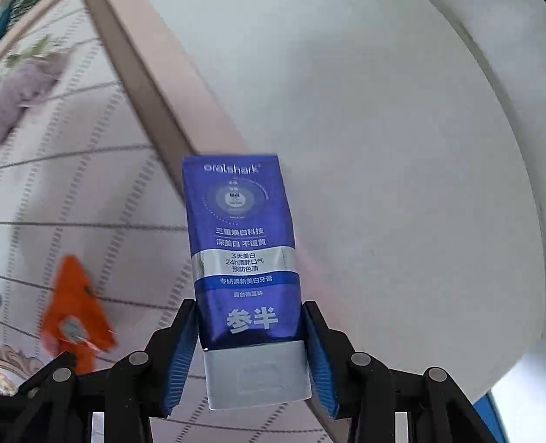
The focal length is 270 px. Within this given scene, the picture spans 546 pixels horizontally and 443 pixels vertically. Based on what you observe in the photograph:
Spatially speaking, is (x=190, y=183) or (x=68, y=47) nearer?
(x=190, y=183)

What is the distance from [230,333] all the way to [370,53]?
22.2 centimetres

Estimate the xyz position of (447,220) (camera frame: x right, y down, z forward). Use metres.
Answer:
(0.144, -0.003, 0.186)

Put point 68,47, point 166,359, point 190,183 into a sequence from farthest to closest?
point 68,47 > point 190,183 > point 166,359

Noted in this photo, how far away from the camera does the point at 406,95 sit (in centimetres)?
18.0

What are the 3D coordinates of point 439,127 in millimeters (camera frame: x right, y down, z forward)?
(140, -80, 183)

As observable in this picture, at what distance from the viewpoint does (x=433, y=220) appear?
0.608 feet

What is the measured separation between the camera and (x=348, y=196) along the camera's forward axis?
0.181 meters

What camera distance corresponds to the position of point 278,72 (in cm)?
17.4

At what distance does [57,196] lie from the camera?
0.556 ft

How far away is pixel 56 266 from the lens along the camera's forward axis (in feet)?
0.563

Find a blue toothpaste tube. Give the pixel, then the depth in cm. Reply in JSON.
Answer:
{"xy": [242, 248], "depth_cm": 11.2}

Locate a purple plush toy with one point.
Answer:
(11, 91)

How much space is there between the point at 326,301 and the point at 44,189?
0.251 m

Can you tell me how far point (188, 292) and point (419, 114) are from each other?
0.741ft

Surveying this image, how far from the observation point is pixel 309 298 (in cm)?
18.1

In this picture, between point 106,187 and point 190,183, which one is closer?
point 190,183

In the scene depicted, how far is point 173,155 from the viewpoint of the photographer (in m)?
0.174

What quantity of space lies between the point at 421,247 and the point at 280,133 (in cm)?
13.5
